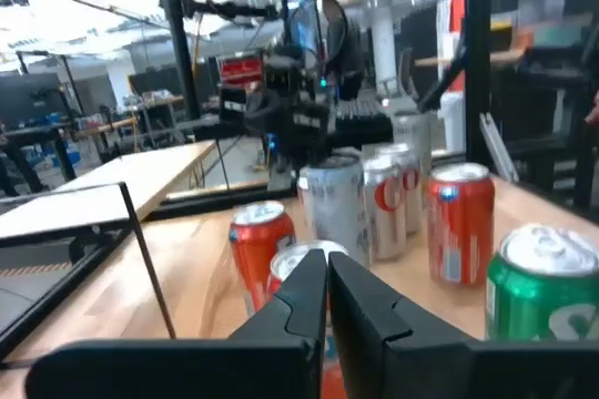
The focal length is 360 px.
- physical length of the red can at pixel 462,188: 13 centimeters
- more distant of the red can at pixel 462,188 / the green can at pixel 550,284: the red can
